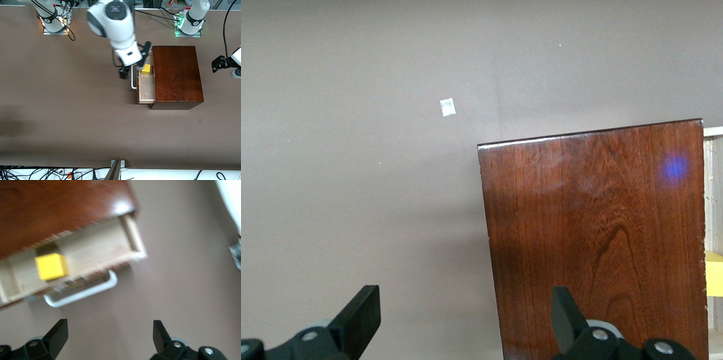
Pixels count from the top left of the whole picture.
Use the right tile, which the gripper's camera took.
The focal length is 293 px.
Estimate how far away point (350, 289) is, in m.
0.59
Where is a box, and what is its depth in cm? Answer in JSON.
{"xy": [595, 241], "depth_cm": 34.6}
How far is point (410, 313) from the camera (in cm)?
59.2
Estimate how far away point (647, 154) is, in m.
0.33
